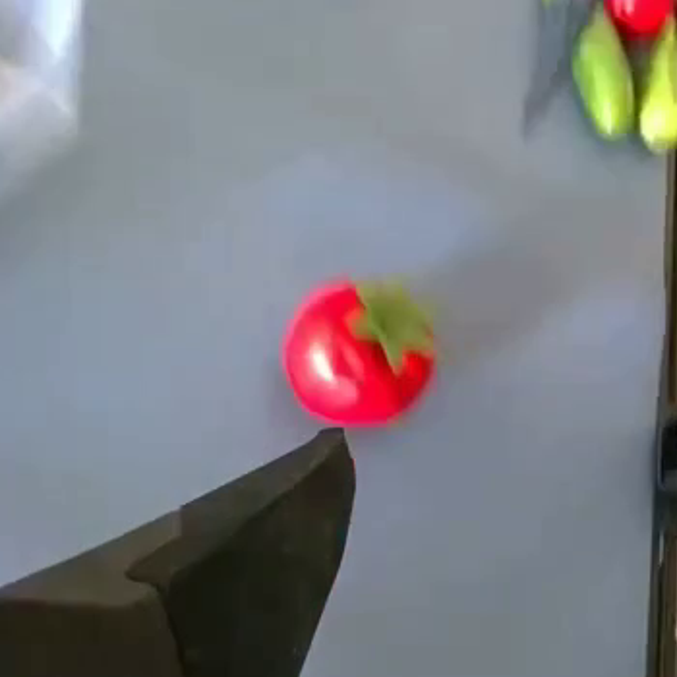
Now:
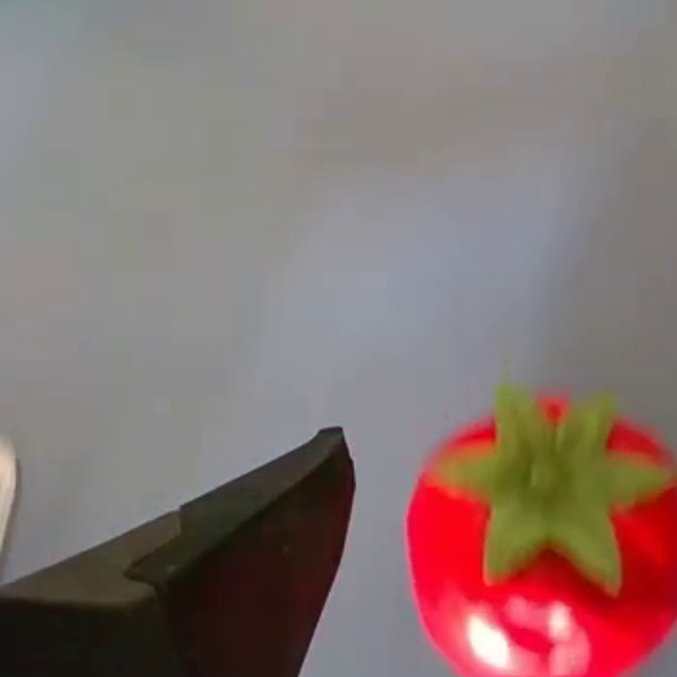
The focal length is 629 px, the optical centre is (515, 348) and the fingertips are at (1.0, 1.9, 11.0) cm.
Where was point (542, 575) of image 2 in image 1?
[367, 348]
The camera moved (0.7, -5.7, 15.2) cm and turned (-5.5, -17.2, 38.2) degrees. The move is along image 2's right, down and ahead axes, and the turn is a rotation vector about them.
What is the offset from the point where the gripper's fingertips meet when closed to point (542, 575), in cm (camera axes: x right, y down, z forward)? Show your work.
Same point in image 1: (367, 348)
Lens distortion: small
With the camera's turn undone = (367, 348) rotated by (5.5, 17.2, -38.2) degrees = (557, 321)
Shift in y = 321 - 575 = -254 px
Pixels from centre = 321 - 348 = -27 px
Depth = (focal length · move down - pixels from centre · move ahead) / shift = (629 · (-5.7) - (-27) · 15.2) / (-254) = (-3585.3 - (-410.4)) / (-254) = -3174.9 / (-254) = 12.5 cm
Right of the camera = (x - centre x) · depth / focal length = (542 - 515) · 12.5 / 629 = 0.5 cm
Down from the camera = (y - centre y) · depth / focal length = (575 - 348) · 12.5 / 629 = 4.5 cm
Offset = (right, down, depth) - fingertips = (0.5, 4.5, 12.5) - (1.0, 1.9, 11.0) = (-0.5, 2.6, 1.5) cm
If I closed now, would that point be between the fingertips? no
